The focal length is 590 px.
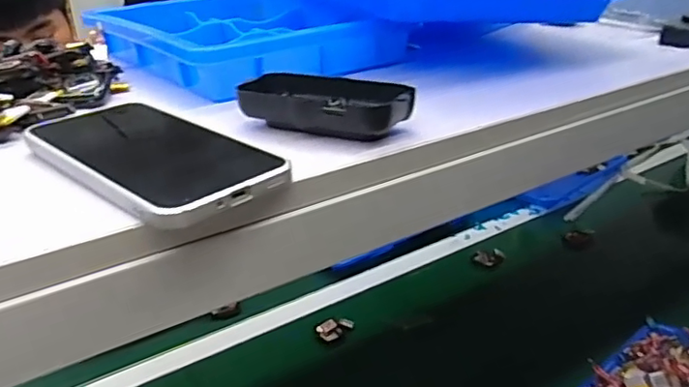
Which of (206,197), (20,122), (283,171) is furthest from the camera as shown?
(20,122)

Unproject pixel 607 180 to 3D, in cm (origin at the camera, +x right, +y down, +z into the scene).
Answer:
(56.0, -2.8, 126.8)

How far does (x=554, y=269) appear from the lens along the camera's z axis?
109.2cm

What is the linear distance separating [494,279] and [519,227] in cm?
10.9

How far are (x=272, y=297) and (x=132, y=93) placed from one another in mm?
490

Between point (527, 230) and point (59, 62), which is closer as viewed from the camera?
point (59, 62)

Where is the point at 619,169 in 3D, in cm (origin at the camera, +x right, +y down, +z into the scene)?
(60.3, -5.2, 130.1)

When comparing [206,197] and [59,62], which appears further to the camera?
[59,62]

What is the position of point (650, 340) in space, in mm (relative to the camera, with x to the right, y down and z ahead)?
(324, 155, 628)

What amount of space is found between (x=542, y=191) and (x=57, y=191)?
3.522 feet

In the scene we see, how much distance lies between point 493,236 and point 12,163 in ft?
2.899

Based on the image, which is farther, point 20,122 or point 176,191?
point 20,122

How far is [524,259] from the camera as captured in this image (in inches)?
43.18

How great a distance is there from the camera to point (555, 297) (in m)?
1.098

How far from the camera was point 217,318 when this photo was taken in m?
0.874

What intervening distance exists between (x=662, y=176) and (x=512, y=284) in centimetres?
50.8

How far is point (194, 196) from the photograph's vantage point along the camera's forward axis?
10.59 inches

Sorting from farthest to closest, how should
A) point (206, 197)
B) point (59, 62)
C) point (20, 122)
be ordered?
1. point (59, 62)
2. point (20, 122)
3. point (206, 197)

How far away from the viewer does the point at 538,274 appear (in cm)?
109.8

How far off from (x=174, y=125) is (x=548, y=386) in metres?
0.977

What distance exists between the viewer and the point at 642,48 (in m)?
0.562

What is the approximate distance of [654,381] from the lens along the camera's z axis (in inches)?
23.91

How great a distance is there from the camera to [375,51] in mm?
514
